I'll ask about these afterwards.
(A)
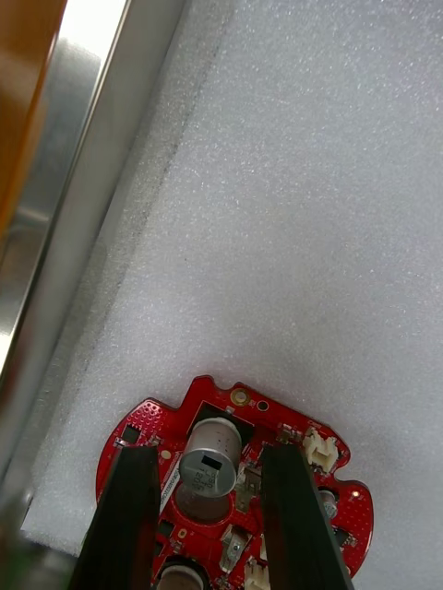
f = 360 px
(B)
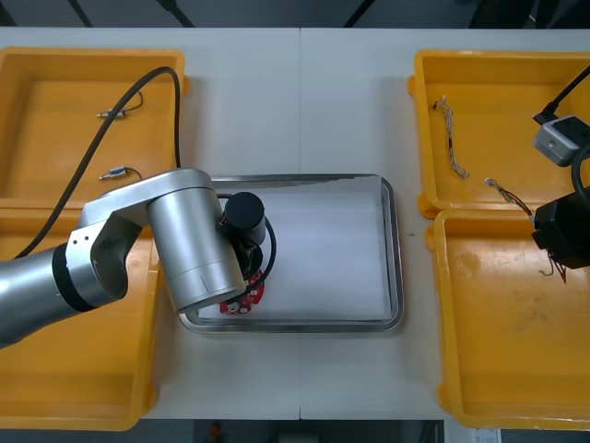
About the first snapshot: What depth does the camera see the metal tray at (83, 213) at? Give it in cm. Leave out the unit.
8.4
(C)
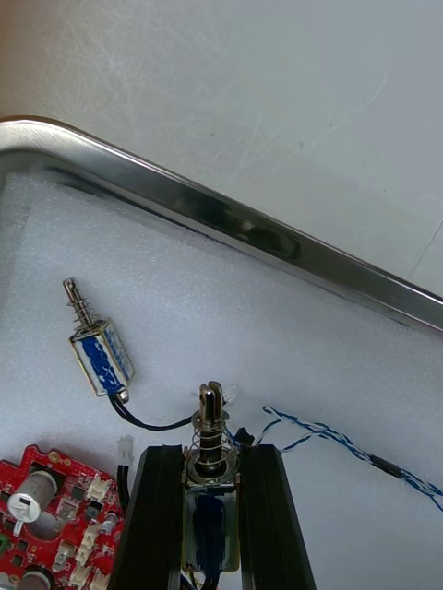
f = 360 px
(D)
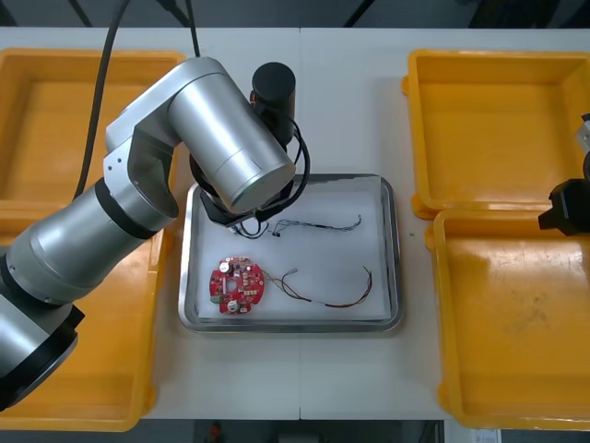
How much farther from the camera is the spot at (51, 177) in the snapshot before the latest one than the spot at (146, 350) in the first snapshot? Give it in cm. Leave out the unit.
3.3
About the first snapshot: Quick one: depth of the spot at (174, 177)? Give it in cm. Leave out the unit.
9.6
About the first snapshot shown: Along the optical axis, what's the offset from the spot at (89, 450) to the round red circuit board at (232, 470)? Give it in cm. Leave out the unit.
-2.9
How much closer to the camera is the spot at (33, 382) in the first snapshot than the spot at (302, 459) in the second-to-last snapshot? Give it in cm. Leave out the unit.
8.3
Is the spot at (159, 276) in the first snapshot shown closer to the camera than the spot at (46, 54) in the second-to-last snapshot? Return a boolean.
true
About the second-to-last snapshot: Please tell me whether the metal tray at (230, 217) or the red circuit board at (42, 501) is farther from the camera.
red circuit board
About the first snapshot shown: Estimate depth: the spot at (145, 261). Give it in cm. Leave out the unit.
10.3
